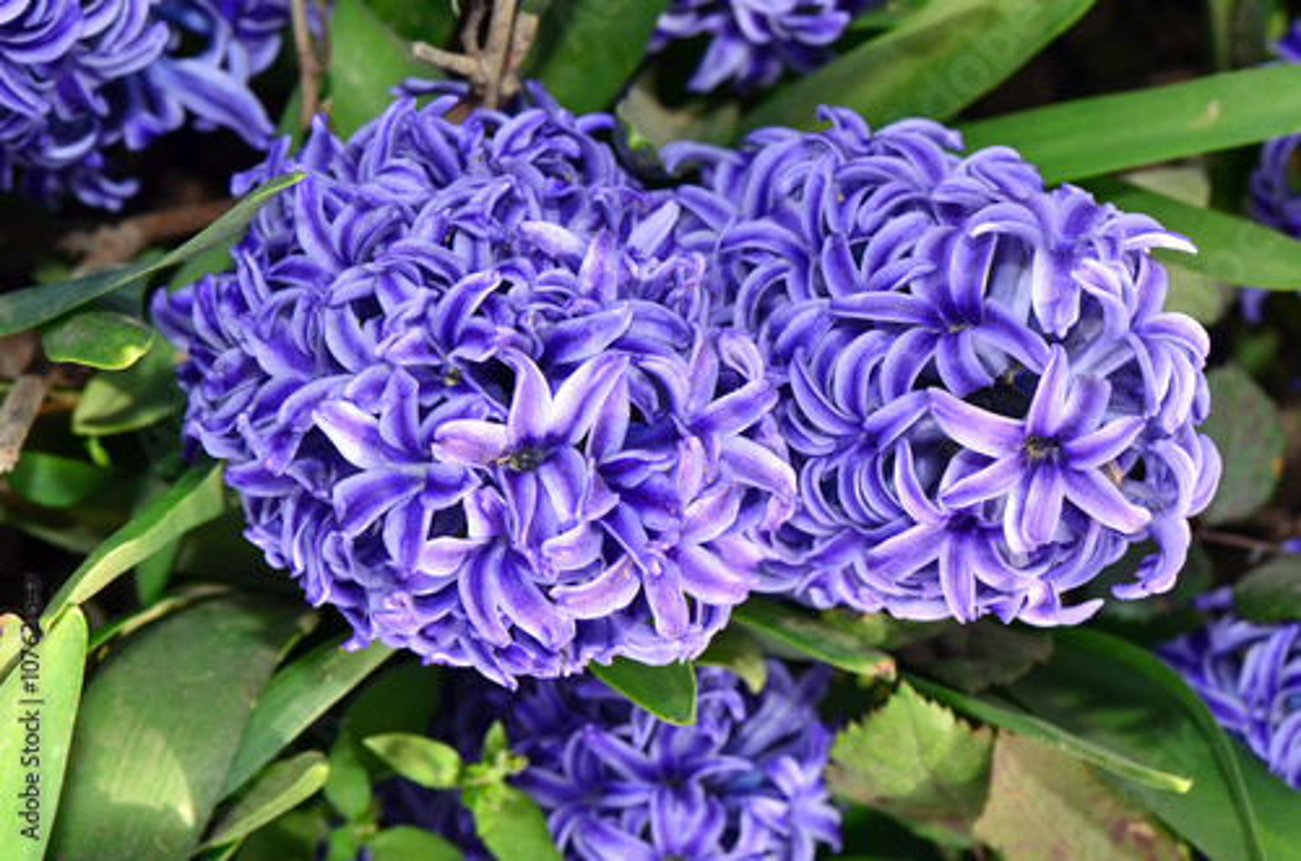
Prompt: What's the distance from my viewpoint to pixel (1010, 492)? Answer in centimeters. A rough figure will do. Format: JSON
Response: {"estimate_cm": 34}

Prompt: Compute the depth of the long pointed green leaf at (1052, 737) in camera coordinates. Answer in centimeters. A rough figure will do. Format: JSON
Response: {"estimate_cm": 37}

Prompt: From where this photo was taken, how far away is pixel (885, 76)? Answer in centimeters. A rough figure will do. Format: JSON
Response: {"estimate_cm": 42}

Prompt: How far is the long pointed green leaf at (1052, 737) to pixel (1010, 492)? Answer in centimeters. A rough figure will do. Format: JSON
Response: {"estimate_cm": 6}

